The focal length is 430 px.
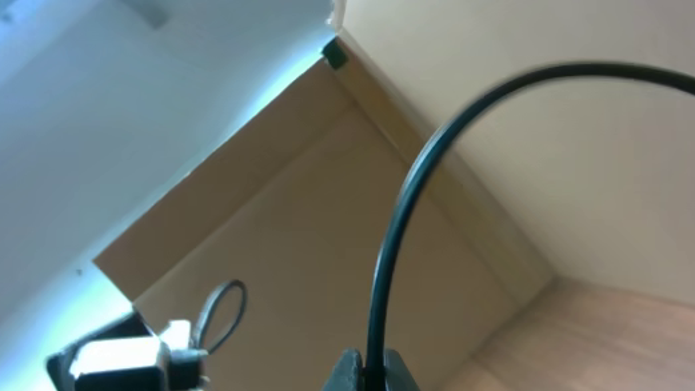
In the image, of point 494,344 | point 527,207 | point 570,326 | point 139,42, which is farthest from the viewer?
point 139,42

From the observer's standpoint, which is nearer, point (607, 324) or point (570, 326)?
point (607, 324)

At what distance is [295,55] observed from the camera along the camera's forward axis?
7.178 feet

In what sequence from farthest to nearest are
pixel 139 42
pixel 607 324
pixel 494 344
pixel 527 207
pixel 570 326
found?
pixel 139 42, pixel 494 344, pixel 527 207, pixel 570 326, pixel 607 324

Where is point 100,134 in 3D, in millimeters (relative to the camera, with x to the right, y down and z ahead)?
(-1203, -299, 2191)

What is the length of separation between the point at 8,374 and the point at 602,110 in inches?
108.77

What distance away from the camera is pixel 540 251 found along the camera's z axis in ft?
3.135

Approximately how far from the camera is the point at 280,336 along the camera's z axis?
0.966 meters

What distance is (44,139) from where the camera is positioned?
219.3cm

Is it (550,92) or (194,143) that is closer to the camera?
(550,92)

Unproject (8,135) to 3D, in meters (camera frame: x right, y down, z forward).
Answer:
(-1.638, -0.289, 2.193)

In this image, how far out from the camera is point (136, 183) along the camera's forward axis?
219.6 cm

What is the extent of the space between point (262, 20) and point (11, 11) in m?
1.195

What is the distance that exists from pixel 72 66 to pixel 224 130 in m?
0.789

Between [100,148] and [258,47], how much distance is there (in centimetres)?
91.8

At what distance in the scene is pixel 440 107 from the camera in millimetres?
833

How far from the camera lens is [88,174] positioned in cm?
219.2

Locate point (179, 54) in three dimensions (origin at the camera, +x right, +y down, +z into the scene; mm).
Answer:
(-818, -691, 2185)

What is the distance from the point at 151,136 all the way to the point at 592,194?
2.080 m

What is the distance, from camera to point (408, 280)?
37.86 inches

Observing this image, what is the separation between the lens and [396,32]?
75.4 centimetres

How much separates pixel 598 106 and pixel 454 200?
516 mm

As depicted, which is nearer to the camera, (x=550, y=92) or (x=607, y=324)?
(x=550, y=92)
